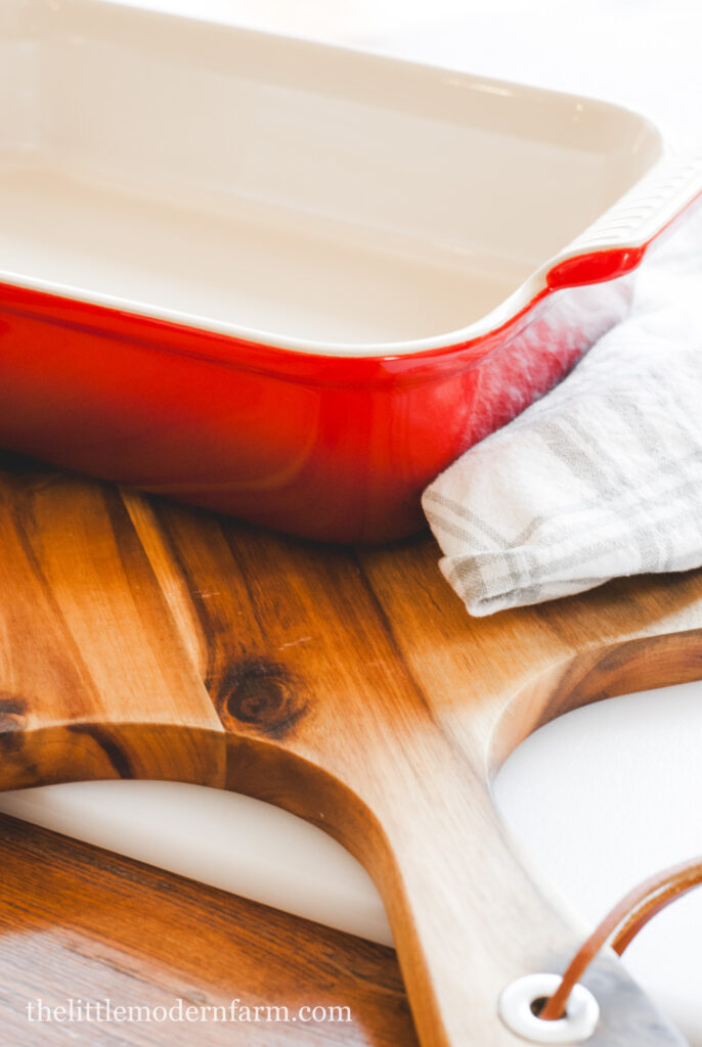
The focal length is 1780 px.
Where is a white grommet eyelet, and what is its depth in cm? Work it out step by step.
Pixel: (536, 1026)
Edge pixels: (499, 1001), (598, 1020)
Size in pixels = sqrt((598 - 499)^2 + (1020 - 1001)^2) = 101 px
Real size ≈ 2.1 cm
Depth = focal length * real size / size in pixels = 1780 * 2.1 / 101 = 37.0 cm
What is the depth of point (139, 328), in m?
0.456
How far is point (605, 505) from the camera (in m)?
0.484
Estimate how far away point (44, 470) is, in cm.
53.4
